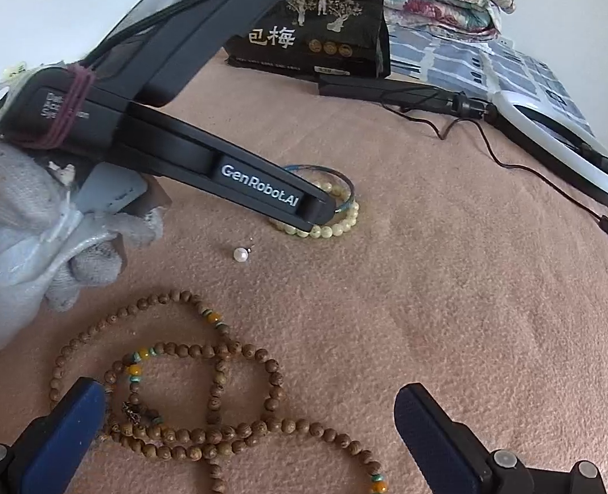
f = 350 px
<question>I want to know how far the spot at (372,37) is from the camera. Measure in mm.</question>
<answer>347 millimeters</answer>
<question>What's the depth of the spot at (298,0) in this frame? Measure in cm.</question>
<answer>35.9 centimeters</answer>
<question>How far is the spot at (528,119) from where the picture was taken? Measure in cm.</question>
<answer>34.6 centimeters</answer>
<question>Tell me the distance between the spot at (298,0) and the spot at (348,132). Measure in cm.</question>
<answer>20.3 centimeters</answer>
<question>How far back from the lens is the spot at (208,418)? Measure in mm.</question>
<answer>140 millimeters</answer>
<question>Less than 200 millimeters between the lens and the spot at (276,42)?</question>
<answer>No</answer>
